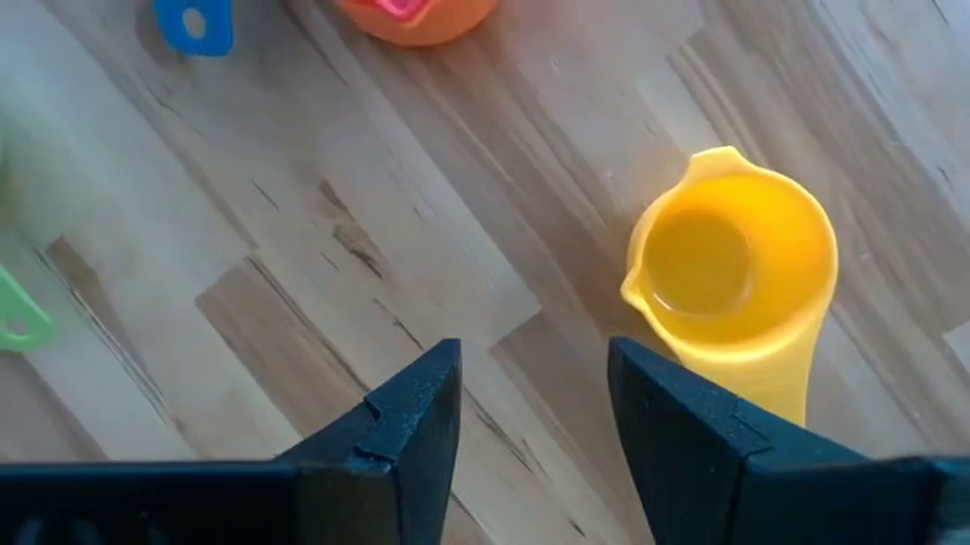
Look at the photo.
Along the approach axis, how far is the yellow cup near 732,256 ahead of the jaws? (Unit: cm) 10.5 cm ahead.
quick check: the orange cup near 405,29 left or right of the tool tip Left, that's it.
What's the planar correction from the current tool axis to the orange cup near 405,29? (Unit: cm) It's 4.3 cm to the left and 7.7 cm up in the gripper's frame.
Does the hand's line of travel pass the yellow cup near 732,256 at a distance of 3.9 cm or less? no
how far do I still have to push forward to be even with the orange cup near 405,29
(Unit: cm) 10.2 cm in the pointing direction.
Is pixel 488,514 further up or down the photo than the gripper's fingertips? In the photo, pixel 488,514 appears further down.
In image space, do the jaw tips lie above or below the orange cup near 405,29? The jaw tips appear below the orange cup near 405,29 in the image.
